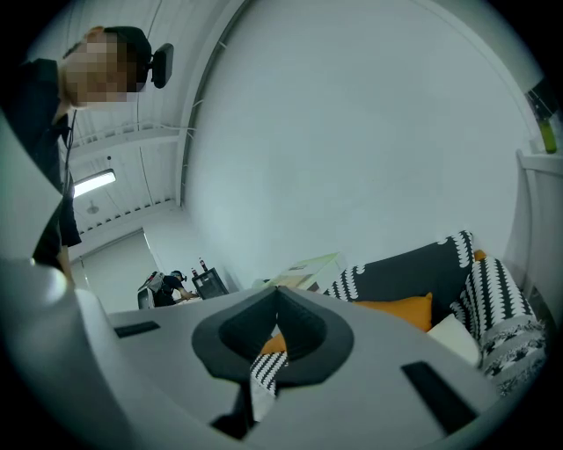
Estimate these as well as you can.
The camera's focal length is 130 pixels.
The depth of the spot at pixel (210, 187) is 147.7 centimeters.
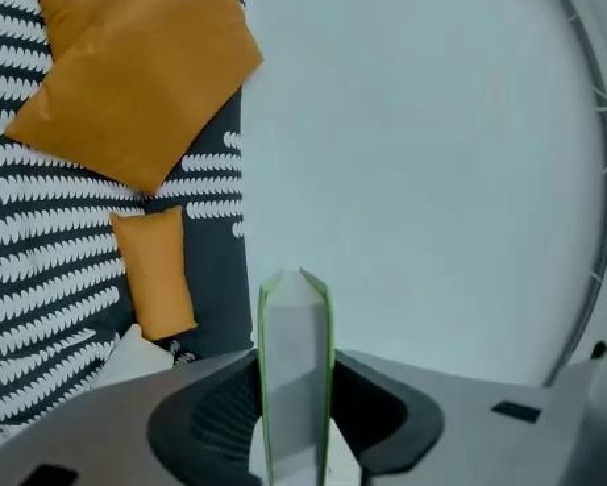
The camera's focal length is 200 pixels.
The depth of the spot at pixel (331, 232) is 61.8 centimeters.
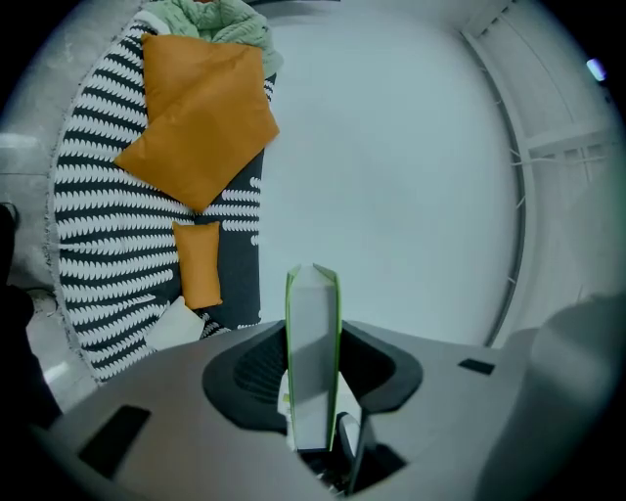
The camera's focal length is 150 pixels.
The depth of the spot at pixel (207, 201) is 53.2 centimeters.
